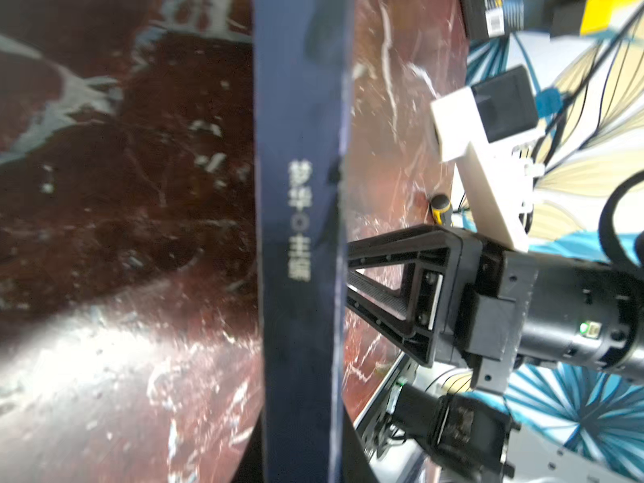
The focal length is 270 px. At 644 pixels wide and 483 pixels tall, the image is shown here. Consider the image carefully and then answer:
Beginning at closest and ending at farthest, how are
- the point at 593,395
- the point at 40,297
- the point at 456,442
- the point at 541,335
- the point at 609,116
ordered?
the point at 40,297, the point at 541,335, the point at 456,442, the point at 609,116, the point at 593,395

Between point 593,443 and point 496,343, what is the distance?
708 mm

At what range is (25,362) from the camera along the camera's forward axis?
8.9 cm

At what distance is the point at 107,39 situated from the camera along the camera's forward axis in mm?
93

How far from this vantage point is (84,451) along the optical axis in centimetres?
10.9

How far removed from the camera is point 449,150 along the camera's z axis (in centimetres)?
15.3

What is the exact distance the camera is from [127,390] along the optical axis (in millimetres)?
119

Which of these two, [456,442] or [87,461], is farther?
[456,442]

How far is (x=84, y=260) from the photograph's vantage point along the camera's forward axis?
0.098 metres

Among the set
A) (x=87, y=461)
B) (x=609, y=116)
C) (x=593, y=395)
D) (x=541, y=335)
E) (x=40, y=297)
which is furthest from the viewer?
(x=593, y=395)

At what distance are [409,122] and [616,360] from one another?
0.849ft

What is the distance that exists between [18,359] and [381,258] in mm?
162

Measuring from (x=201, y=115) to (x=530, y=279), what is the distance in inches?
6.41

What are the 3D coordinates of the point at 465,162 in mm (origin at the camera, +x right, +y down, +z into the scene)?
(81, -42, 160)

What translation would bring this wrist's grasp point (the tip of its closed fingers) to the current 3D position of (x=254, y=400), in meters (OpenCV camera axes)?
(-0.042, 0.056, 0.094)

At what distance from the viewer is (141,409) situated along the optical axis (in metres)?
0.126

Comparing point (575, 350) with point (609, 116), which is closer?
point (575, 350)

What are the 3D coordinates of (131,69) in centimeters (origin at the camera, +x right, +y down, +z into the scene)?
(-7.5, -6.3, 10.0)

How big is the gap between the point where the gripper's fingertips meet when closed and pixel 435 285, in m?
0.085

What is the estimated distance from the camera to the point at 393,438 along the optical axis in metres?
0.395

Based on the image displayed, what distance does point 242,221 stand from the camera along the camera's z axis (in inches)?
6.07

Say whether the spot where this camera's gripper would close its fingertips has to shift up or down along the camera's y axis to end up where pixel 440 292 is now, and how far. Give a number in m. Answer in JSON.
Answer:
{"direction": "up", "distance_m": 0.027}

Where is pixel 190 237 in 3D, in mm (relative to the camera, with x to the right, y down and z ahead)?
(-66, -2, 131)

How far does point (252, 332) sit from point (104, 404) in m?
0.081

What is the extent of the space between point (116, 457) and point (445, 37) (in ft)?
1.632

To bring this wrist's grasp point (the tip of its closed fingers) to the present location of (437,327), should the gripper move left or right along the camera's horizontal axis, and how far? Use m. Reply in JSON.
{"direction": "right", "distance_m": 0.065}

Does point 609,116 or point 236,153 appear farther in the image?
point 609,116
